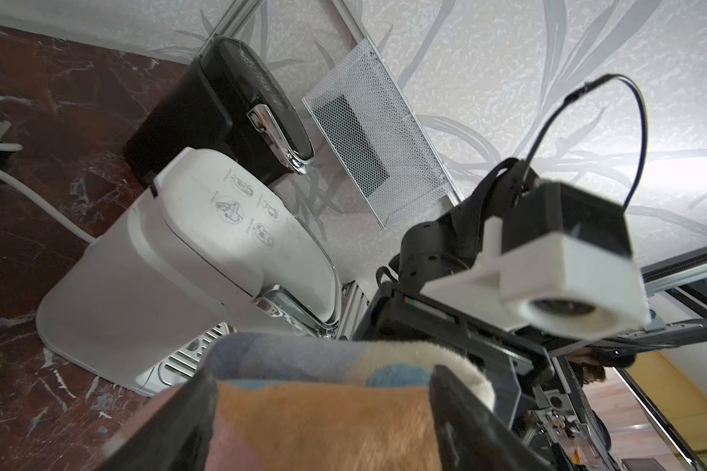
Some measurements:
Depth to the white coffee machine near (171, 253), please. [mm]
192
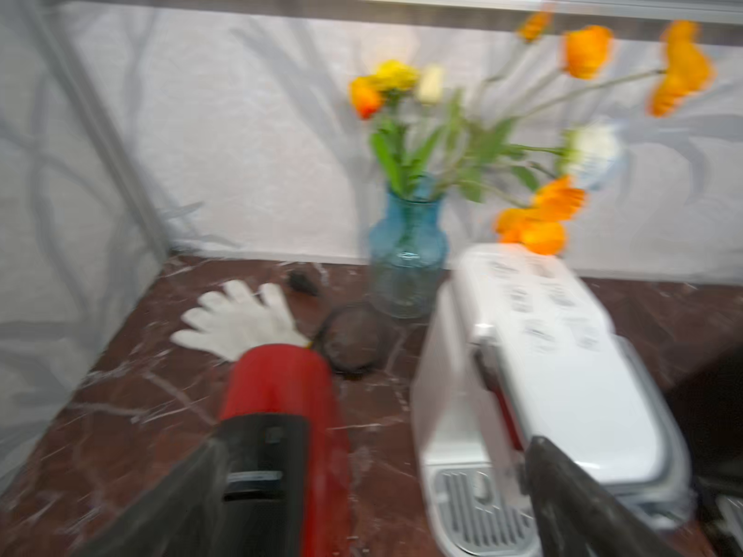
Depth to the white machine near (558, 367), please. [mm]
193
